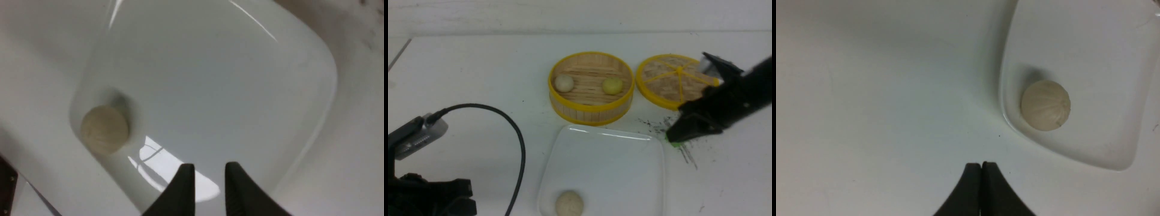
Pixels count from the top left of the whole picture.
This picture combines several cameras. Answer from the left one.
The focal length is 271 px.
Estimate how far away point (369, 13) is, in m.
0.194
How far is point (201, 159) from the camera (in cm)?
29.2
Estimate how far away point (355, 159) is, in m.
0.212
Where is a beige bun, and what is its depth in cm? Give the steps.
Pixel: (104, 128)
Edges: (88, 111), (121, 147)
Size in the image = sqrt((121 - 88)**2 + (147 - 111)**2) = 49 px
True size ~ 6.0 cm
Depth = focal length * true size / size in the image = 271 * 6.0 / 49 = 33.2 cm
